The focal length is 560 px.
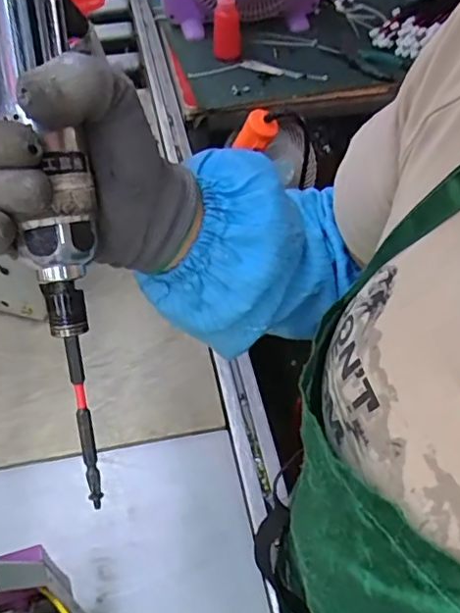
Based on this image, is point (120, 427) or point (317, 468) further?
point (120, 427)

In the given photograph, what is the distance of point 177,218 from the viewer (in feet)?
0.965

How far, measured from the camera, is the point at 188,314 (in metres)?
0.342

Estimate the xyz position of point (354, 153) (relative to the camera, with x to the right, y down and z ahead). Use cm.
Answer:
(7.8, -9.6, 35.5)

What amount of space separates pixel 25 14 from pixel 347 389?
0.216m

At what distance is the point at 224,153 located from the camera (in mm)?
341

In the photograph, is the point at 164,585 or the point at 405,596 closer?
the point at 405,596

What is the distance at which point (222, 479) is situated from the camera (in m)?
0.548

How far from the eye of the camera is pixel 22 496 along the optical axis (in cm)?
53.1

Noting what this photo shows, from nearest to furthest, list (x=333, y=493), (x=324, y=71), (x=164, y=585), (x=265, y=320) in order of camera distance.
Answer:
1. (x=333, y=493)
2. (x=265, y=320)
3. (x=164, y=585)
4. (x=324, y=71)

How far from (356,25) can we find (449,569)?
1.108m

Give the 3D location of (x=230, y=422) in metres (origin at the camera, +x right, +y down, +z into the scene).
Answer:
(0.000, 0.123, 0.584)

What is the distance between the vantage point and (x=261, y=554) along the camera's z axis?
452mm

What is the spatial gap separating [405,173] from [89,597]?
0.427m

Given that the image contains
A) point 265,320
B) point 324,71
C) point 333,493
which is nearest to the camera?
point 333,493

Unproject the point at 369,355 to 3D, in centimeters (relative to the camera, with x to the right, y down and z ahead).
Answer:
(6.5, 2.3, 26.2)

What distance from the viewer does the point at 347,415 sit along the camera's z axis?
270mm

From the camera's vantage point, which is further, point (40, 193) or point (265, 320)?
point (265, 320)

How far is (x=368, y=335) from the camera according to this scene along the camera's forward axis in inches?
10.48

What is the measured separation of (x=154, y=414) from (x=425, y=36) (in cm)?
83.8

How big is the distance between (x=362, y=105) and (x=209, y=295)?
80.9 cm

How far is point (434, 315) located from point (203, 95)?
0.801 meters

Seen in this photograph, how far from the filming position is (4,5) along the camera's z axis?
0.227 meters
